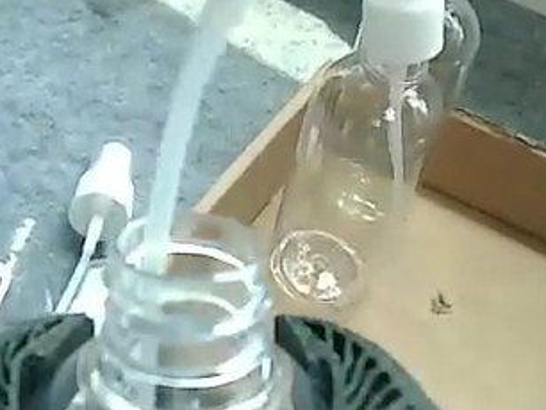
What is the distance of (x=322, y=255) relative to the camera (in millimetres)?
281

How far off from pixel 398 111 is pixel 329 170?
0.03 m

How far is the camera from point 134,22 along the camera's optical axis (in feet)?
1.29

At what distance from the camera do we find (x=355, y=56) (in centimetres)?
23.2

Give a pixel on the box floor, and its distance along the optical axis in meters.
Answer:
(521, 330), 0.303 meters

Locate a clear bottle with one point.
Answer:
[179, 337]

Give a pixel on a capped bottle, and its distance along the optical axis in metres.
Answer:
(388, 100), 0.233 metres

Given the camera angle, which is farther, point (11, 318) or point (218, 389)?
point (11, 318)

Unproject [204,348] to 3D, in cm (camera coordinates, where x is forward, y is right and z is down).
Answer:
(10.0, -0.8, 1.8)

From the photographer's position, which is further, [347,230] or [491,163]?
[491,163]

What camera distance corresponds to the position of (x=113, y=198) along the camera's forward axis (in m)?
0.28

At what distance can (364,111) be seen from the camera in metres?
0.24

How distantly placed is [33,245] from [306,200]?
0.10 meters

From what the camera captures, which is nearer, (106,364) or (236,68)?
(106,364)

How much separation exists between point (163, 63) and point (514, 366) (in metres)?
0.20

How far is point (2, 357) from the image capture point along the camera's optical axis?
10.3 cm

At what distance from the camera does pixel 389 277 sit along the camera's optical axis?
0.31 metres

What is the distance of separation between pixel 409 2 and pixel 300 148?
0.228ft

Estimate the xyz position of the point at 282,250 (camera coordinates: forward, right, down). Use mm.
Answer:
(295, 4, 17)

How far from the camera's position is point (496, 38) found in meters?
0.44
